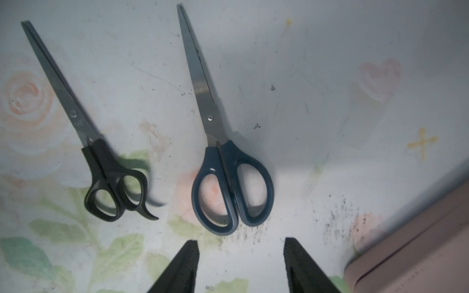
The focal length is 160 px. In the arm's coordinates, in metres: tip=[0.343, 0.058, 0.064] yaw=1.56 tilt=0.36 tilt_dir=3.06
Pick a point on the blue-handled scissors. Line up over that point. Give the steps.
Blue-handled scissors: at (223, 177)
Where the gripper would land: (235, 209)
Offset right in the image ≈ -0.009 m
Offset up in the image ≈ 0.026 m
Image right, in the arm's axes = (cos(yaw), sin(yaw)) = (cos(1.56), sin(1.56)) = (0.011, 1.000)
Image up, in the arm's axes = (-sin(yaw), cos(yaw)) = (-1.000, 0.011)
Move = offset right × image right + offset up × image up = -0.009 × (0.011, 1.000) + 0.026 × (-1.000, 0.011) = (-0.026, -0.009) m
Goal = tip + move = (0.343, 0.058) + (-0.026, -0.009) = (0.317, 0.049) m
Distance to move = √((-0.026)² + (-0.009)²) = 0.028 m
Already lined up (within 0.02 m)? 0.028 ≥ 0.02, so no
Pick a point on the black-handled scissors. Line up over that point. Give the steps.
Black-handled scissors: at (101, 162)
Where the gripper would land: (235, 209)
Offset right in the image ≈ -0.108 m
Offset up in the image ≈ 0.038 m
Image right, in the arm's axes = (cos(yaw), sin(yaw)) = (cos(1.56), sin(1.56)) = (0.011, 1.000)
Image up, in the arm's axes = (-sin(yaw), cos(yaw)) = (-1.000, 0.011)
Move = offset right × image right + offset up × image up = -0.108 × (0.011, 1.000) + 0.038 × (-1.000, 0.011) = (-0.039, -0.108) m
Goal = tip + move = (0.343, 0.058) + (-0.039, -0.108) = (0.304, -0.050) m
Distance to move = √((-0.039)² + (-0.108)²) = 0.115 m
Already lined up (within 0.02 m)? 0.115 ≥ 0.02, so no
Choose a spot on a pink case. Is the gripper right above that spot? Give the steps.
Pink case: at (418, 241)
Where the gripper would land: (235, 209)
Offset right in the image ≈ 0.159 m
Offset up in the image ≈ -0.026 m
Image right, in the arm's axes = (cos(yaw), sin(yaw)) = (cos(1.56), sin(1.56)) = (0.011, 1.000)
Image up, in the arm's axes = (-sin(yaw), cos(yaw)) = (-1.000, 0.011)
Move = offset right × image right + offset up × image up = 0.159 × (0.011, 1.000) + (-0.026) × (-1.000, 0.011) = (0.028, 0.159) m
Goal = tip + move = (0.343, 0.058) + (0.028, 0.159) = (0.371, 0.217) m
Distance to move = √(0.028² + 0.159²) = 0.161 m
Lined up (within 0.02 m)? 0.161 ≥ 0.02, so no
